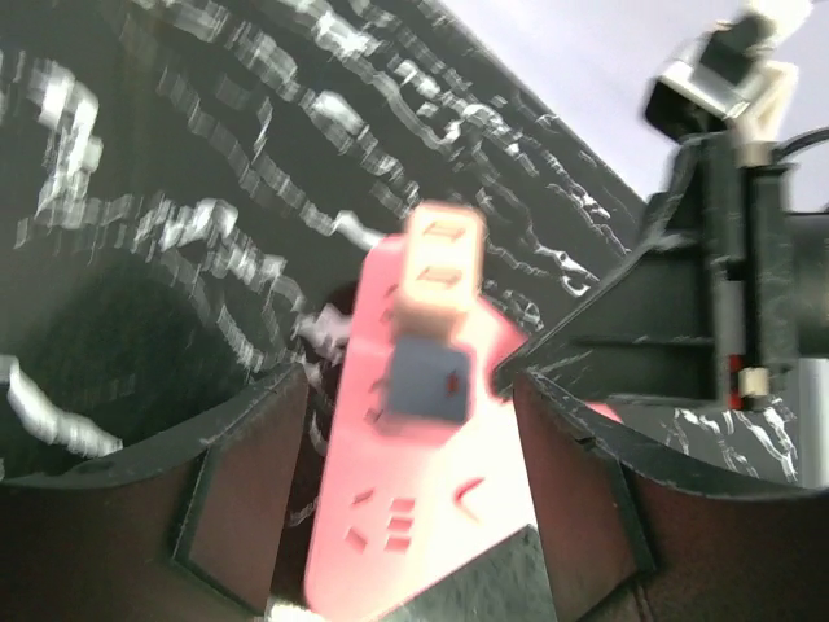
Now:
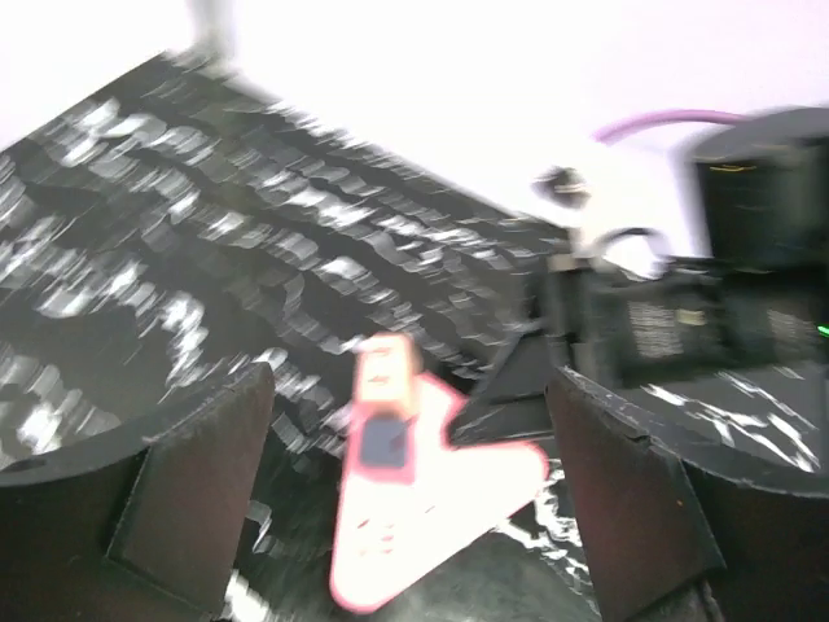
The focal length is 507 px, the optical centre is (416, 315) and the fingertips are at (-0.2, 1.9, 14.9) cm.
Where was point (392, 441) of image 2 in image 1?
[448, 379]
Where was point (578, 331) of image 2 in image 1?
[749, 261]
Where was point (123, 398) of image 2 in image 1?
out of view
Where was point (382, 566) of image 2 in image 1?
[392, 565]
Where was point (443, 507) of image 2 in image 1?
[487, 488]
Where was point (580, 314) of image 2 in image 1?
[752, 237]
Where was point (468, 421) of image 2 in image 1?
[531, 364]
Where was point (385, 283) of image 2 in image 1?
[386, 148]
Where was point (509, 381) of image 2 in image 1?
[606, 317]
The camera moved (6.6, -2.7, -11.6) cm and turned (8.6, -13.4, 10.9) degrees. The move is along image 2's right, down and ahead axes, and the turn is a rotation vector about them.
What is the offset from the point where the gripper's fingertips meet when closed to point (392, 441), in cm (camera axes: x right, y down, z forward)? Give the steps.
Same point in image 1: (448, 379)
Lens distortion: small
Without the rotation = (448, 379) rotated by (-8.6, 13.4, -10.9) degrees = (594, 444)
Parallax in x = 594 - 392 = 202 px
Pixels from centre = 594 - 416 = 178 px
Depth = (focal length * move right - pixels from centre * move ahead) / parallax = (507 * 6.6 - 178 * (-11.6)) / 202 = (3346.2 - (-2064.8)) / 202 = 5411 / 202 = 26.8 cm
Right of the camera = (x - centre x) * depth / focal length = (392 - 416) * 26.8 / 507 = -1.3 cm
Down from the camera = (y - centre y) * depth / focal length = (441 - 315) * 26.8 / 507 = 6.7 cm
From the fingertips = (right, down, depth) - fingertips = (-1.3, 6.7, 26.8) - (-0.2, 1.9, 14.9) = (-1.1, 4.8, 11.9) cm
Would closing now pinch that exact spot? no
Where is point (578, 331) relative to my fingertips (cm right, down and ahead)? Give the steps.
Same point in image 1: (749, 261)
Lens distortion: small
Without the rotation = (749, 261) rotated by (-8.6, 13.4, -10.9) degrees = (932, 247)
Parallax in x = 932 - 578 = 354 px
Pixels from centre = 932 - 416 = 516 px
Depth = (focal length * move right - pixels from centre * move ahead) / parallax = (507 * 6.6 - 516 * (-11.6)) / 354 = (3346.2 - (-5985.6)) / 354 = 9331.8 / 354 = 26.4 cm
Right of the camera = (x - centre x) * depth / focal length = (578 - 416) * 26.4 / 507 = 8.4 cm
Down from the camera = (y - centre y) * depth / focal length = (331 - 315) * 26.4 / 507 = 0.8 cm
From the fingertips = (right, down, depth) - fingertips = (8.4, 0.8, 26.4) - (-0.2, 1.9, 14.9) = (8.6, -1.1, 11.5) cm
Would closing now pinch that exact spot? no
